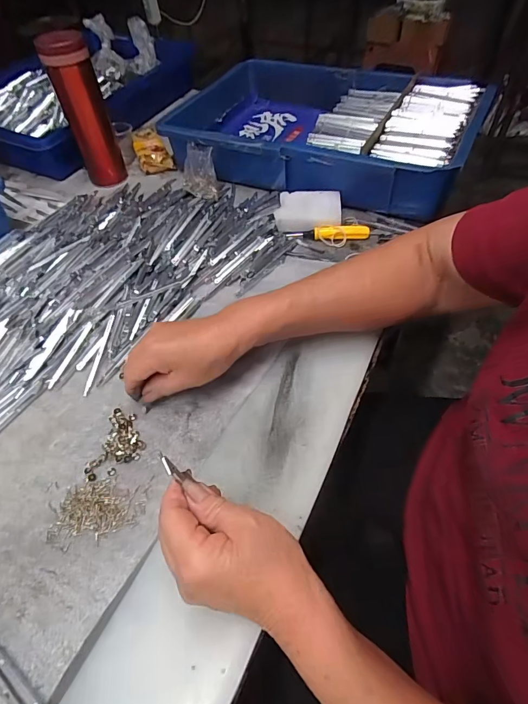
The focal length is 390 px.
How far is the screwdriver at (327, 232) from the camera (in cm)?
50.7
